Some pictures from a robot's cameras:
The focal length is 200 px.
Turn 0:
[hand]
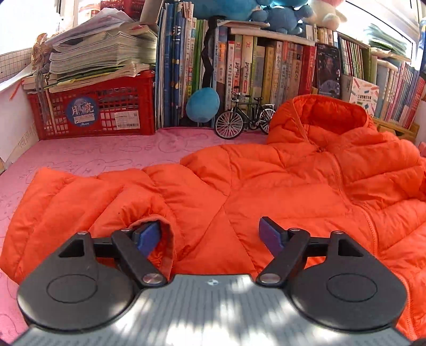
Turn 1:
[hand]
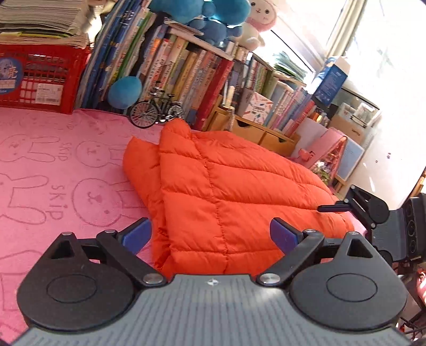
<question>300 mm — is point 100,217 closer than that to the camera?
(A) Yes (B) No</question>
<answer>(A) Yes</answer>
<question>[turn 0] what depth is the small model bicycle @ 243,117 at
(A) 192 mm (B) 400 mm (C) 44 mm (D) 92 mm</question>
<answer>(B) 400 mm</answer>
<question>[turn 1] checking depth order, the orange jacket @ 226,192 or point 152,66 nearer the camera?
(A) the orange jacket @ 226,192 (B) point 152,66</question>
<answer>(A) the orange jacket @ 226,192</answer>
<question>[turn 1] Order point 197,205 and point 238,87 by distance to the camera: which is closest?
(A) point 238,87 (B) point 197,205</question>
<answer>(B) point 197,205</answer>
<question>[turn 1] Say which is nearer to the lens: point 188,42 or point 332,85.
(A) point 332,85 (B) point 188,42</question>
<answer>(B) point 188,42</answer>
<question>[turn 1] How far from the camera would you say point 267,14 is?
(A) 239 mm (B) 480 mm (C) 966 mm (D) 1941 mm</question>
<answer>(B) 480 mm</answer>
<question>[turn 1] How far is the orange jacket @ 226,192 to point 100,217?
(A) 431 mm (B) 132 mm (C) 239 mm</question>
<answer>(B) 132 mm</answer>
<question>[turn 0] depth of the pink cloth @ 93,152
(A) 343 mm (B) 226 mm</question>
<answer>(A) 343 mm</answer>
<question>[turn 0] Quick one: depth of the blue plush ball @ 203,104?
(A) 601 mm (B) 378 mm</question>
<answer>(B) 378 mm</answer>
